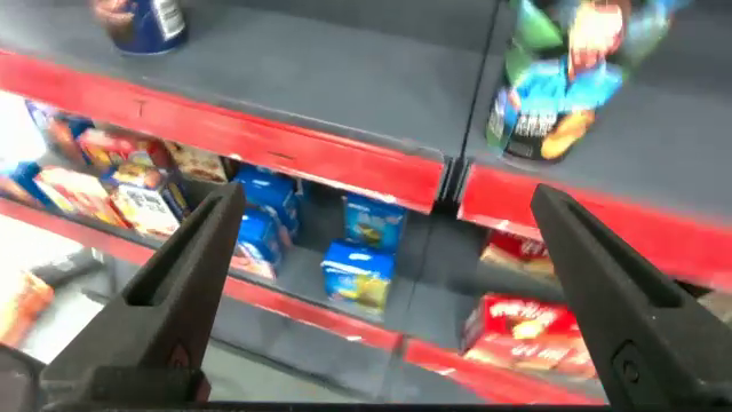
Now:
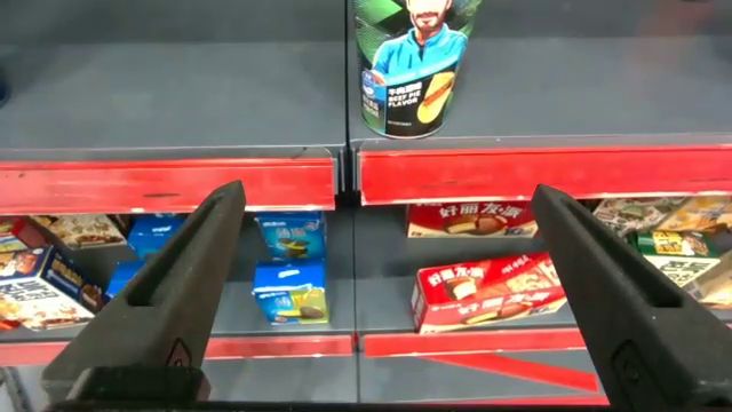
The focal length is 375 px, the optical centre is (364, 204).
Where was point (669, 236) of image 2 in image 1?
out of view
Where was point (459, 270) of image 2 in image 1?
[525, 310]
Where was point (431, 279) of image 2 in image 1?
[493, 309]
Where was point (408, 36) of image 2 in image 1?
[560, 68]
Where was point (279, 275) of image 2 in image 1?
[350, 256]
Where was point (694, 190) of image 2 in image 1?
out of view
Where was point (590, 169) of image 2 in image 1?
[720, 255]
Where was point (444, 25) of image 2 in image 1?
[601, 67]
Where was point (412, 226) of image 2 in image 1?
[488, 250]
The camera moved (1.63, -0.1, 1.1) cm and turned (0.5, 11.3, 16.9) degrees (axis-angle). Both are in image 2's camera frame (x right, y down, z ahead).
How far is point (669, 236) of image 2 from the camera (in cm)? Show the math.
In image 1: out of view, so can't triangulate
Depth ≈ 55.1 cm
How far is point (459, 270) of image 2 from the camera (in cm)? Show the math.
In image 1: (525, 310)
Lens distortion: small
Without the rotation = (525, 310) rotated by (-0.5, -11.3, -16.9) degrees = (467, 269)
Shift in x = 467 - 459 = 8 px, too small to triangulate
Depth ≈ 56.8 cm
